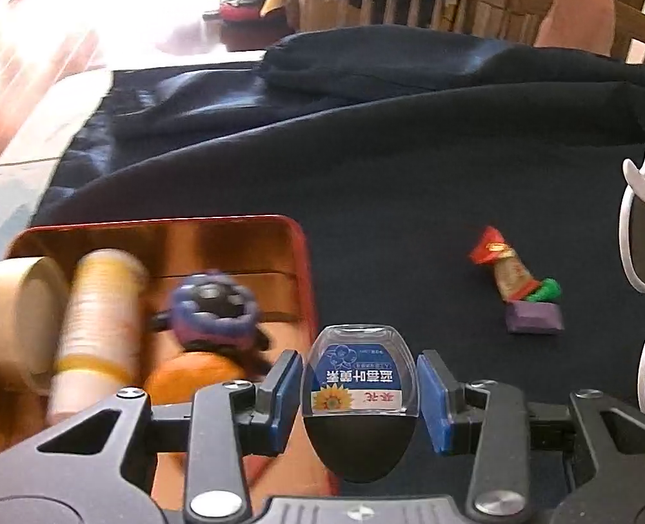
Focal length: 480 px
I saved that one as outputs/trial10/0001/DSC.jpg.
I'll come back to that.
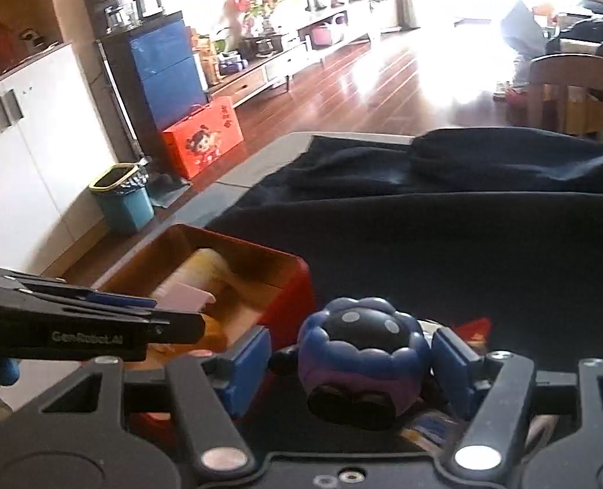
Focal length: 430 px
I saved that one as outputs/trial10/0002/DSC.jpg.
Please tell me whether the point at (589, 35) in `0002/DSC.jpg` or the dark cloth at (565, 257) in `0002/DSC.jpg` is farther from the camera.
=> The point at (589, 35) in `0002/DSC.jpg`.
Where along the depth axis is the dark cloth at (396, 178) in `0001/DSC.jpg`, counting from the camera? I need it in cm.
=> ~38.8 cm.
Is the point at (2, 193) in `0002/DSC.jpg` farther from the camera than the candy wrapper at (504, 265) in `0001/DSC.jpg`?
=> Yes.
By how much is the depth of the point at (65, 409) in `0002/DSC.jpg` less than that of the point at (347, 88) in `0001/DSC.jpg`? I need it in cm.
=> 37.4 cm.
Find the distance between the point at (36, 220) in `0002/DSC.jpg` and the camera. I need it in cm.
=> ~176.2 cm.
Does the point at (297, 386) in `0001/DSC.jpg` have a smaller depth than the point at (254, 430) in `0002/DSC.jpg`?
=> Yes.
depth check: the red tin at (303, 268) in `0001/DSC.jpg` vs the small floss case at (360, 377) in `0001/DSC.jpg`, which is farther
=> The red tin.
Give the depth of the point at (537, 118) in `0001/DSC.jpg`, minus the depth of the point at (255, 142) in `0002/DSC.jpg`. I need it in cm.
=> -222.3 cm.
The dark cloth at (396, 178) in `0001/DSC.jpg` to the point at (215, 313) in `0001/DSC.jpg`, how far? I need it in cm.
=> ~20.9 cm.
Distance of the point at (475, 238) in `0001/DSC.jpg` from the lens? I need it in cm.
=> ~35.9 cm.
